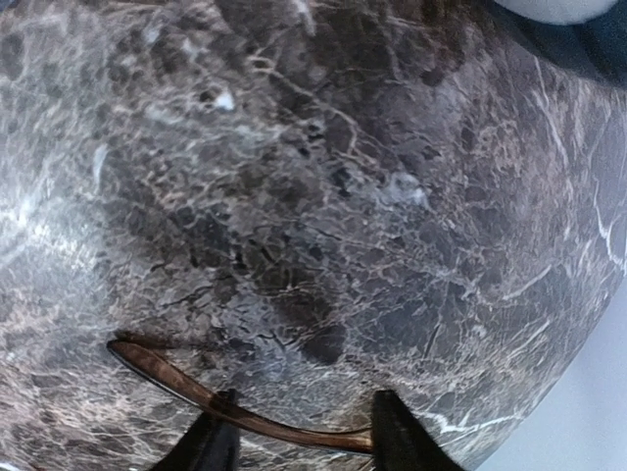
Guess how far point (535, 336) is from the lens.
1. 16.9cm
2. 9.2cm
1.
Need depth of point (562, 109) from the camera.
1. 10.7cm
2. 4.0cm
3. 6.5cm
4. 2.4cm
1.
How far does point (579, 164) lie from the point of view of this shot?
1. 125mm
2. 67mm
1.
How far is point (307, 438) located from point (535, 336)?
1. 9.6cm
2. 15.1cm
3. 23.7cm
2.
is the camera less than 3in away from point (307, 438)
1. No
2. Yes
1.
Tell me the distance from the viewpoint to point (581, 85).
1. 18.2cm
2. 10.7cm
2.
